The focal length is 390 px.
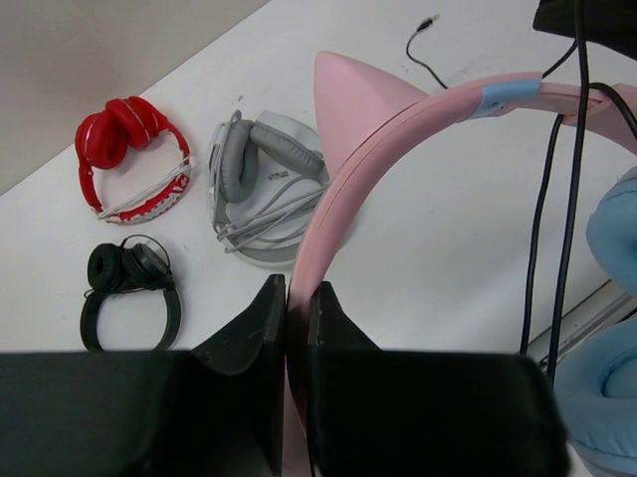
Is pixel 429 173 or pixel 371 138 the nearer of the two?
pixel 371 138

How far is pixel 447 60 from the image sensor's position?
0.594m

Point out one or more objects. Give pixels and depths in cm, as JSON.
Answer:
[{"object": "pink headband", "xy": [399, 129], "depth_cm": 12.4}]

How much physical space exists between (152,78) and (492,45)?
0.564 m

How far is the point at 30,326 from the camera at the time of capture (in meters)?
0.589

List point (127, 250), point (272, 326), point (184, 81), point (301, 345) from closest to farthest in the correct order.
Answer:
1. point (272, 326)
2. point (301, 345)
3. point (127, 250)
4. point (184, 81)

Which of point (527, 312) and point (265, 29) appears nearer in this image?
point (527, 312)

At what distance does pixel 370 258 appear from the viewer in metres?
0.522

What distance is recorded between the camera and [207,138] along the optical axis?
635 millimetres

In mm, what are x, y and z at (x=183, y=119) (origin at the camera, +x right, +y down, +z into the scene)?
(-228, -207, 657)

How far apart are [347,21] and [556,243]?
18.93 inches

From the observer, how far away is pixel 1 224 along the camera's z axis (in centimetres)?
66.2

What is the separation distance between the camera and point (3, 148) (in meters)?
0.626

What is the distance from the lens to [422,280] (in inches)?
19.70

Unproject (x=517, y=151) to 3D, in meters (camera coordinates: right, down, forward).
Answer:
(0.271, -0.124, 0.529)

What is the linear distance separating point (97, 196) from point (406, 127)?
0.629m

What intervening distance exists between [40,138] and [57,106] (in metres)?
0.068

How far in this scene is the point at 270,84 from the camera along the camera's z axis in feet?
2.115
